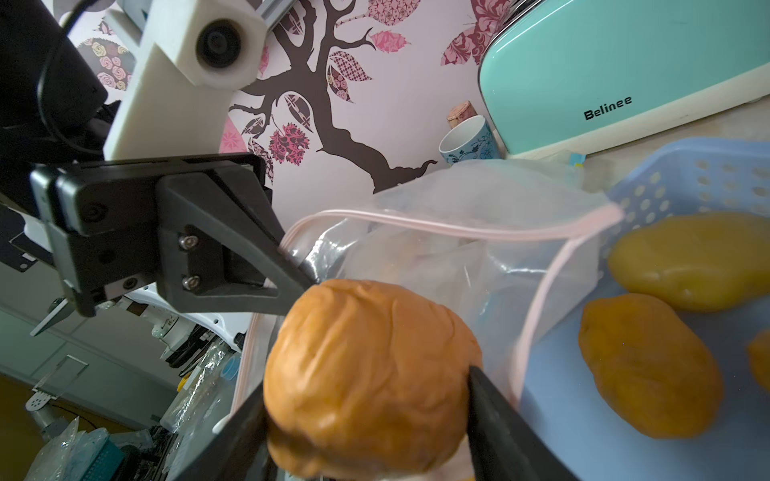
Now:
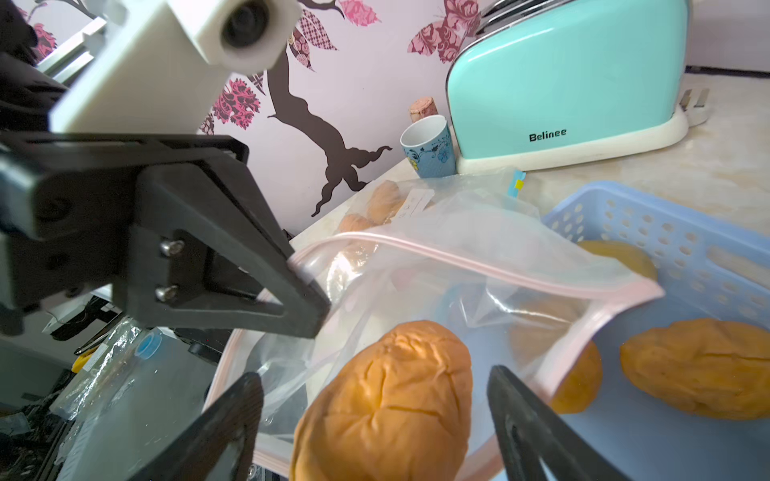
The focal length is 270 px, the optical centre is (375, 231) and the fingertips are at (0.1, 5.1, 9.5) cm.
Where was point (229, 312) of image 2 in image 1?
[237, 296]
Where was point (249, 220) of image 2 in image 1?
[246, 214]
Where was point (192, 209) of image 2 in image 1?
[193, 205]
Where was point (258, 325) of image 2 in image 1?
[260, 307]
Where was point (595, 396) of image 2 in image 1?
[714, 416]
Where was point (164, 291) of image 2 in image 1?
[187, 280]
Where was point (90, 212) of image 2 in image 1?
[122, 215]
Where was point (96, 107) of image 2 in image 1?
[130, 137]
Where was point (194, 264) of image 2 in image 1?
[212, 259]
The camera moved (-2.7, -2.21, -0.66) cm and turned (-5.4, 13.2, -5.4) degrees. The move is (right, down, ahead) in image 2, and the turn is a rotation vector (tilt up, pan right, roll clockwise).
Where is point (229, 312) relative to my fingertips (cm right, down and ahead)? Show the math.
Match in image 1: (237, 296)
Lens distortion: small
Corrected for the turn = (237, 296) rotated by (5.4, -13.2, 5.4) degrees = (144, 260)
Parallax in x = 144 − 229 = -85 px
Pixels from centre = 144 − 375 = -231 px
Depth = (focal length × move right − pixels from centre × move ahead) ÷ parallax = (270 × (-2.7) − (-231) × (-0.66)) ÷ (-85) = (-729 − 152.46) ÷ (-85) = -881.46 ÷ (-85) = 10.4 cm
Right of the camera ≈ -5.6 cm
Down from the camera ≈ 2.9 cm
Offset = (right, down, depth) − fingertips = (-5.6, 2.9, 10.4) − (0.1, 5.1, 9.5) = (-5.7, -2.2, 0.9) cm
Would closing now pinch that exact spot? no
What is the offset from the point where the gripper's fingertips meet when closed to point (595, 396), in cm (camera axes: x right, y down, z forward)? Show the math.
Match in image 1: (714, 416)
Lens distortion: small
Corrected for the turn = (714, 416) rotated by (5.4, -13.2, 5.4) degrees = (564, 370)
Parallax in x = 564 − 595 = -31 px
Pixels from centre = 564 − 375 = 189 px
Depth = (focal length × move right − pixels from centre × move ahead) ÷ parallax = (270 × (-2.7) − 189 × (-0.66)) ÷ (-31) = (-729 − (-124.74)) ÷ (-31) = -604.26 ÷ (-31) = 19.5 cm
Right of the camera ≈ 15.9 cm
Down from the camera ≈ 11.1 cm
Offset = (right, down, depth) − fingertips = (15.9, 11.1, 19.5) − (0.1, 5.1, 9.5) = (15.8, 6.0, 10.0) cm
Would closing now pinch that exact spot? no
